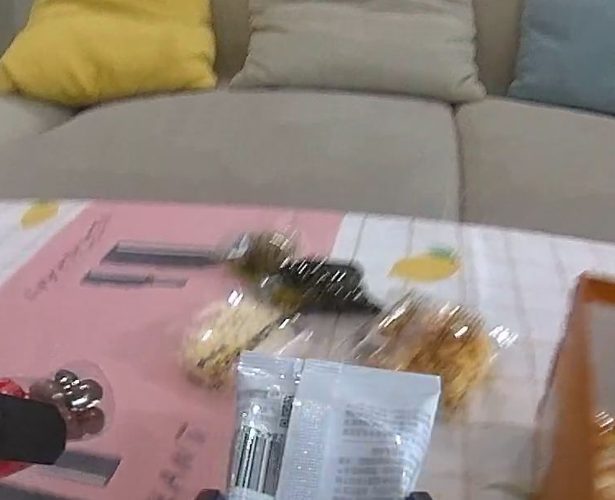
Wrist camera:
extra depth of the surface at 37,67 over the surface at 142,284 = 54.3 cm
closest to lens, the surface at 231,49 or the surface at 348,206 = the surface at 348,206
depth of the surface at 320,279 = 48.6 cm
